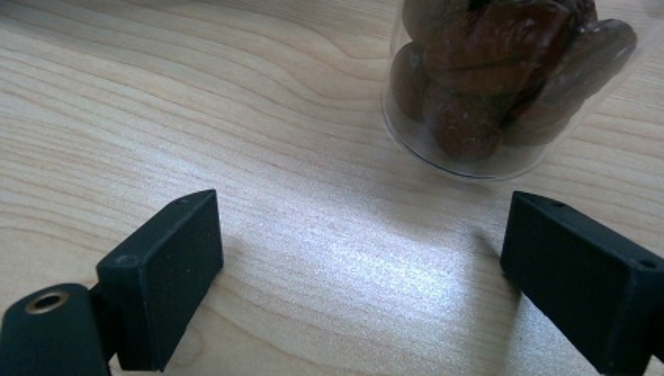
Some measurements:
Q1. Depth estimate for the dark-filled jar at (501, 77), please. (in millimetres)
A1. 104 mm

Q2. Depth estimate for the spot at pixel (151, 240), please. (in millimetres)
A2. 70 mm

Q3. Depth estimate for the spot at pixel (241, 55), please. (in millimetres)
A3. 180 mm

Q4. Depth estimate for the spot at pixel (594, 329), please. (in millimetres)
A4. 70 mm

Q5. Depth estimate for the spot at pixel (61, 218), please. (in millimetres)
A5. 134 mm

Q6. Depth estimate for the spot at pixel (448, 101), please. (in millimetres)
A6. 122 mm

